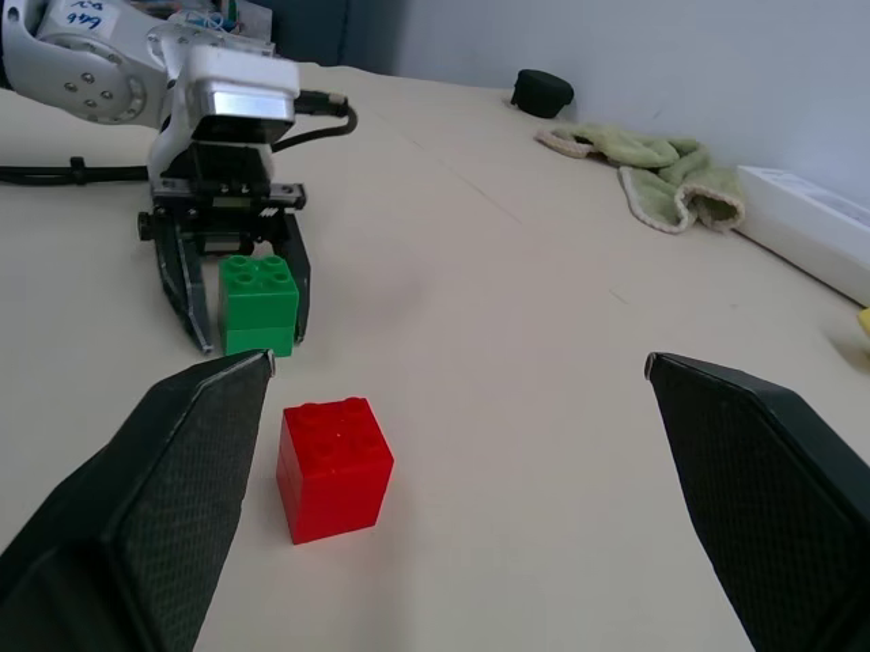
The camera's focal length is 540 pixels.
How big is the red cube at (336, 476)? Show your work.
Physical size: about 4.7 cm
Endpoints: (318, 404), (350, 532)
Size in the image = sqrt((350 - 318)^2 + (532 - 404)^2) = 132 px
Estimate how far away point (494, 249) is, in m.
0.419
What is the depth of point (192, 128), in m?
0.243
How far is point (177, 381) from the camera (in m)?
0.077
